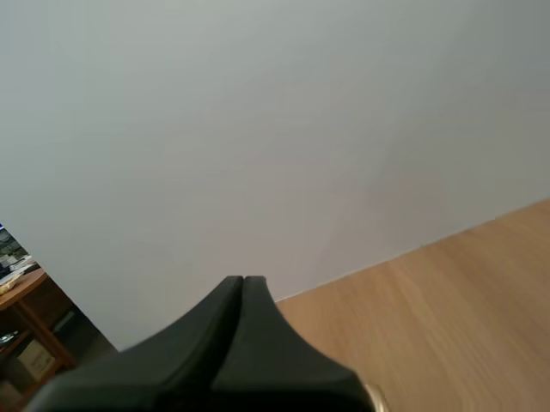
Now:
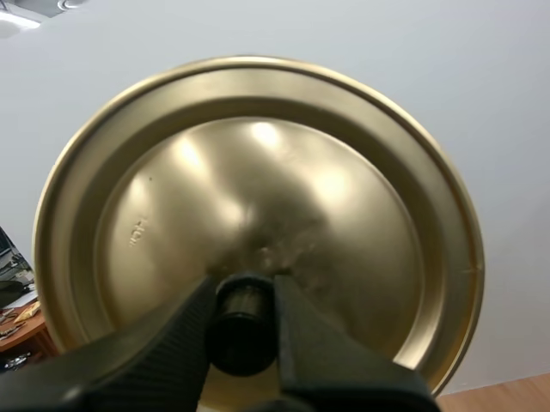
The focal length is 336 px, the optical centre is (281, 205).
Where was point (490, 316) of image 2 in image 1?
[445, 146]
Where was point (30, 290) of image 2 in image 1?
[10, 271]
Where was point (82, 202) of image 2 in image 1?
out of view
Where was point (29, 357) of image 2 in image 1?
[17, 335]
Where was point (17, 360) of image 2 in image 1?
[4, 339]
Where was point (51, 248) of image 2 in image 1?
out of view
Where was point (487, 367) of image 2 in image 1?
[449, 213]
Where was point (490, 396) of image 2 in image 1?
[454, 243]
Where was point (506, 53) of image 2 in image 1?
out of view
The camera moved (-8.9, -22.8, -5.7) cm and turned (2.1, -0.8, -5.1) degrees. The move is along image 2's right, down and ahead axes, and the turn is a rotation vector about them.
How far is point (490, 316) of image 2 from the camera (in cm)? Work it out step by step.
Same point in image 1: (445, 146)
Lens distortion: small
Corrected for the turn = (445, 146) rotated by (-2.1, 0.8, 5.1) degrees = (454, 173)
Shift in y = 173 − 316 = -143 px
Pixels from centre = 173 − 205 = -32 px
Depth = (focal length × move down − pixels from centre × move ahead) / shift = (336 × (-22.8) − (-32) × (-5.7)) / (-143) = (-7660.8 − 182.4) / (-143) = -7843.2 / (-143) = 54.8 cm
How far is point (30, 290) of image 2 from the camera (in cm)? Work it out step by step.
Same point in image 1: (10, 271)
Lens distortion: small
Corrected for the turn = (10, 271) rotated by (-2.1, 0.8, 5.1) degrees = (11, 259)
Shift in y = 259 − 290 = -31 px
Pixels from centre = 259 − 205 = 54 px
Depth = (focal length × move down − pixels from centre × move ahead) / shift = (336 × (-22.8) − 54 × (-5.7)) / (-31) = (-7660.8 − (-307.8)) / (-31) = -7353 / (-31) = 237.2 cm
